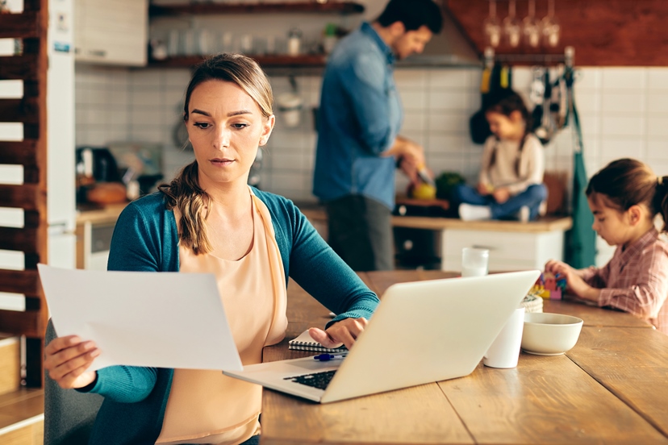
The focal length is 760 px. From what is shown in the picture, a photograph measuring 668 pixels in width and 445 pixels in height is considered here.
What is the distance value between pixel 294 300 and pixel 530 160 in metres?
2.18

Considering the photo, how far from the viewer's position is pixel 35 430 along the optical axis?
2521 millimetres

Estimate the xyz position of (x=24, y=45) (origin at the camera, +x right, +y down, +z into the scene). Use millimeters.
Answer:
(-1118, -640, 2746)

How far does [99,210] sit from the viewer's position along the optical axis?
3.65m

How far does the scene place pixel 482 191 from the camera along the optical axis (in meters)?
3.72

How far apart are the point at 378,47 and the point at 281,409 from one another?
2308 mm

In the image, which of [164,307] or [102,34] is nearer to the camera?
[164,307]

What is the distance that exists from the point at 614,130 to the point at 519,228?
0.87 metres

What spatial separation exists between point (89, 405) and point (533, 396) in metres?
0.87

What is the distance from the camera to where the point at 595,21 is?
3795mm

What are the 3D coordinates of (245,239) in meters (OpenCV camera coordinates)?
(-0.17, 0.03, 1.46)

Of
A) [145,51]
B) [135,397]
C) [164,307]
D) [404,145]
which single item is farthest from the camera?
[145,51]

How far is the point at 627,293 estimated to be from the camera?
72.4 inches

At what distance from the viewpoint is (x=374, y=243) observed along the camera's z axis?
125 inches

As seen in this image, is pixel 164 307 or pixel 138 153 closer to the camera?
pixel 164 307

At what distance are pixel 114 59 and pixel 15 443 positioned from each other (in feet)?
7.75

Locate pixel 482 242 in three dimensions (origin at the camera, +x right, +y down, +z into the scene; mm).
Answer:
(687, 92, 3527)

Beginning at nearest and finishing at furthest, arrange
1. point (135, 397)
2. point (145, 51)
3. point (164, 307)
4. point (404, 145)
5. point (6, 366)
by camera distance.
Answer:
1. point (164, 307)
2. point (135, 397)
3. point (6, 366)
4. point (404, 145)
5. point (145, 51)

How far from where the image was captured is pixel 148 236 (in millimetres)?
1319

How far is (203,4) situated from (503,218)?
210 cm

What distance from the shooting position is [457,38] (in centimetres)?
399

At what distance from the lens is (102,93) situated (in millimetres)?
4508
